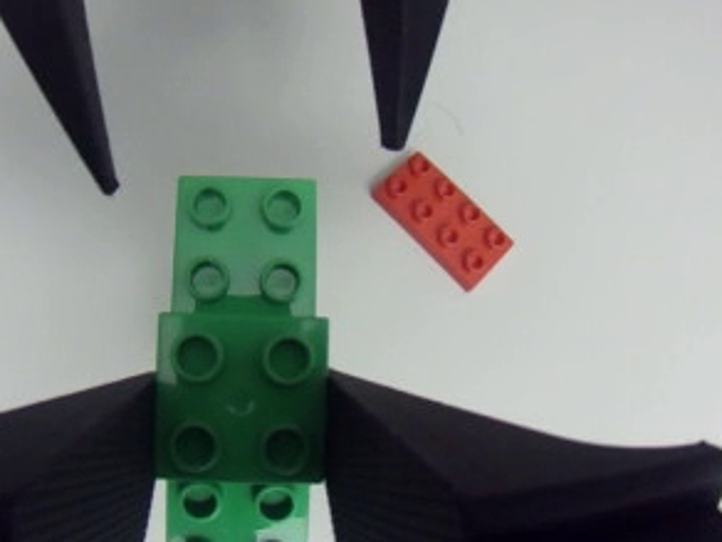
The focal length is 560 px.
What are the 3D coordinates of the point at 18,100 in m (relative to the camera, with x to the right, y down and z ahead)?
(-0.184, -0.094, 0.256)

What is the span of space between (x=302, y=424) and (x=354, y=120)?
20.0 cm

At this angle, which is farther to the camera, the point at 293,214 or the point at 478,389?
the point at 478,389

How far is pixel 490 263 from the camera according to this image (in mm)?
251

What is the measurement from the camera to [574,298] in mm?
262

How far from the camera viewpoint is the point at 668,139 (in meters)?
0.30

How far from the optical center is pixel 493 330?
0.25 metres

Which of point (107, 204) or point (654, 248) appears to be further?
point (654, 248)

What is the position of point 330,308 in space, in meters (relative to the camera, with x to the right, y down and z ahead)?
(-0.013, 0.016, 0.244)

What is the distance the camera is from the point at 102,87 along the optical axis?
0.868ft

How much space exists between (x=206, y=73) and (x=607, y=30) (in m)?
0.26

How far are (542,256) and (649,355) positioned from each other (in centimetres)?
7.7

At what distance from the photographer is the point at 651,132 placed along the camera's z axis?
302mm

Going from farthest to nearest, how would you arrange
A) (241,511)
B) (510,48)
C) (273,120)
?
(510,48) > (273,120) > (241,511)

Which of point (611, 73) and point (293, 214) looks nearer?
point (293, 214)

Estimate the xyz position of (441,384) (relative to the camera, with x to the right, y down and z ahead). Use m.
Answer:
(0.036, 0.049, 0.241)

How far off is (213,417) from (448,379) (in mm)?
156

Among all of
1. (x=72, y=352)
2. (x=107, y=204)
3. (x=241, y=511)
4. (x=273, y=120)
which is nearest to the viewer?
(x=241, y=511)

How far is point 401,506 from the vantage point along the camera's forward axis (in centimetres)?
6.0

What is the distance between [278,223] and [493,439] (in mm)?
78

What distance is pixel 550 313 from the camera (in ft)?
0.85

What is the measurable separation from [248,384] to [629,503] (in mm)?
76

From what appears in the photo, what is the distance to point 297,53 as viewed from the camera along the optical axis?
0.28m
